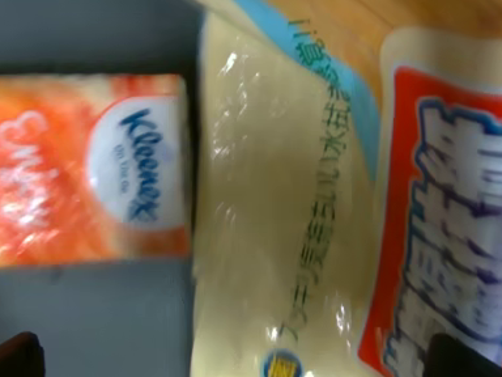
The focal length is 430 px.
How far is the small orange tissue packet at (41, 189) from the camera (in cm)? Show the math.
True size: about 5.1 cm
Endpoints: (35, 75), (45, 264)
Size in pixels = sqrt((45 - 35)^2 + (264 - 75)^2) = 189 px
Depth = focal length * true size / size in pixels = 430 * 5.1 / 189 = 11.6 cm
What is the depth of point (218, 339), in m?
0.131
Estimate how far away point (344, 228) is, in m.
0.113
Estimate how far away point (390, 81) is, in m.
0.086
